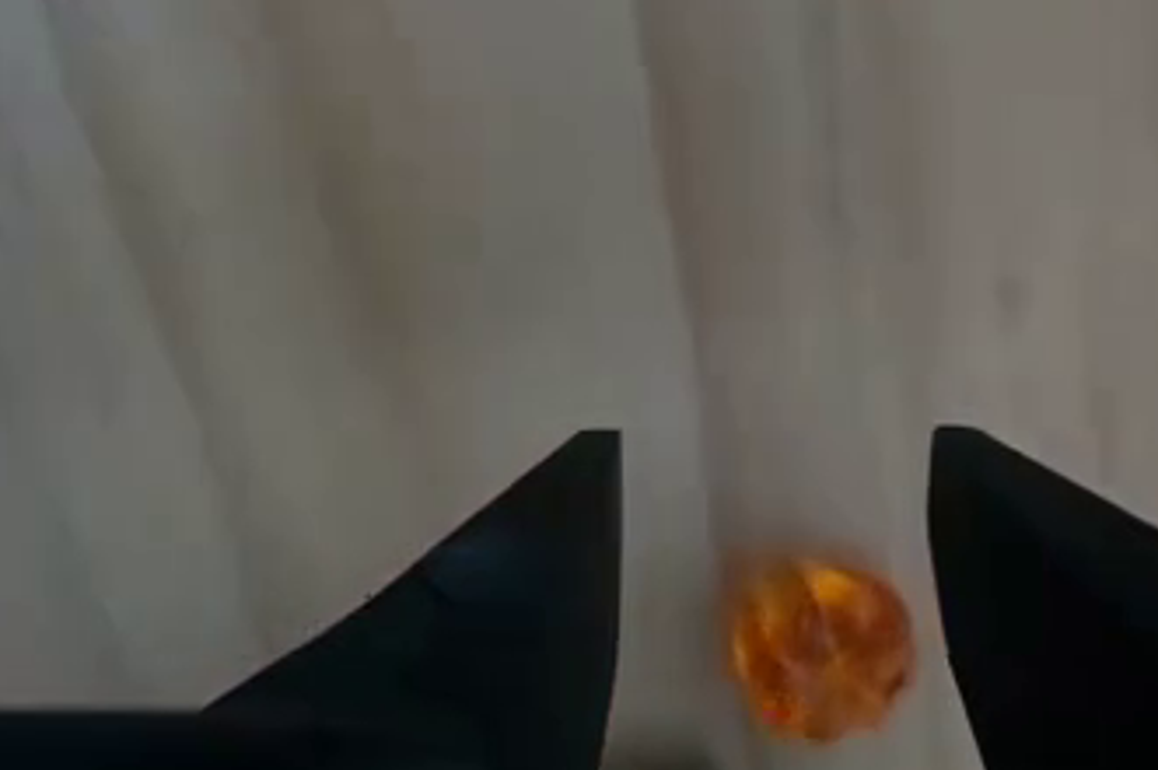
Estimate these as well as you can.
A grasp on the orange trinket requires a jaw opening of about 2.4 cm.
